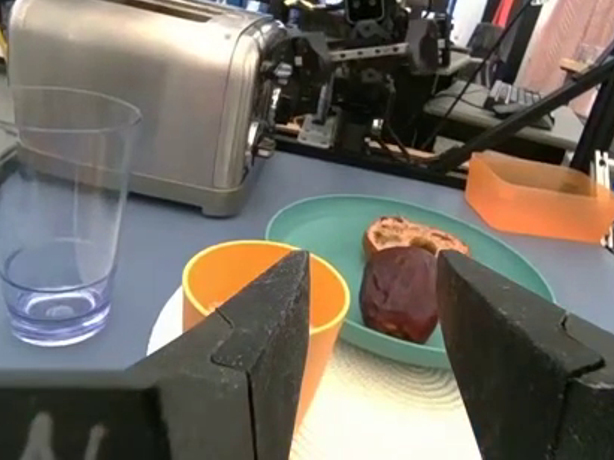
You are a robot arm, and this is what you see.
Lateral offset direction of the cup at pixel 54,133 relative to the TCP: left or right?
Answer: left
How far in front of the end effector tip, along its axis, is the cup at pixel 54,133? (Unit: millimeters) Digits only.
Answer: 148
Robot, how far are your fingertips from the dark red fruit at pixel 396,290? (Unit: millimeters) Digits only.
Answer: 239
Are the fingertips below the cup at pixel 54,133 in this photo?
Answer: yes
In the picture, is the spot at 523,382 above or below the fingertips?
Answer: below
